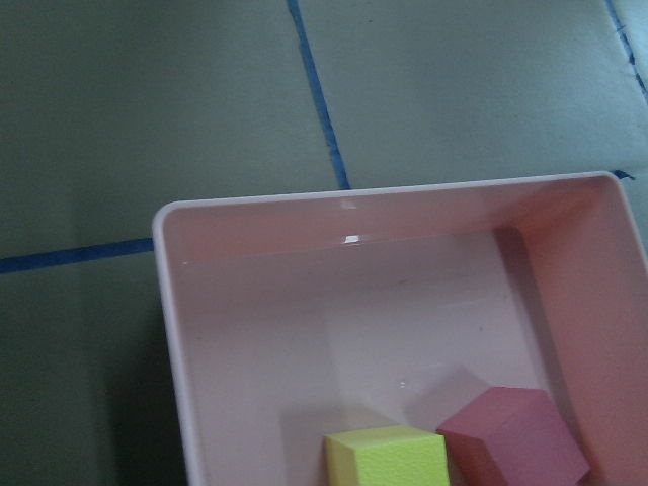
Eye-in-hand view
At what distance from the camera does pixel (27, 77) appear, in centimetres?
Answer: 34.7 cm
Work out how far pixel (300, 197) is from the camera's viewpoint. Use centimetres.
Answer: 27.1 cm
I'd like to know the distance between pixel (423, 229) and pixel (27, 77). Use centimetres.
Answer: 32.3 cm
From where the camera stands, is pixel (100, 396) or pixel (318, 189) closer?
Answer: pixel (100, 396)
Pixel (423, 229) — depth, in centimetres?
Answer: 38.4 cm
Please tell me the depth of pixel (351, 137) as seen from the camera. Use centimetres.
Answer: 41.3 cm
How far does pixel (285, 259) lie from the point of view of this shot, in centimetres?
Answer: 36.4 cm
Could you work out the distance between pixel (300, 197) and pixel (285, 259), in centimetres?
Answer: 10.2 cm
